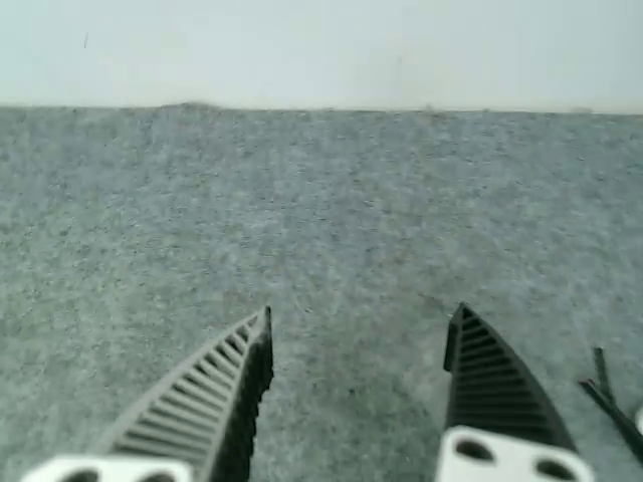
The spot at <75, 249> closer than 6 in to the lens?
No
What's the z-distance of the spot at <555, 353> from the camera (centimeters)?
23.8
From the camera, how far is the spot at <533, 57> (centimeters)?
32.8
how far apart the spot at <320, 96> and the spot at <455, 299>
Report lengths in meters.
0.190
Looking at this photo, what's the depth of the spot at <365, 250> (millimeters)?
275
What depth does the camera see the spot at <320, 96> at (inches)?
13.9
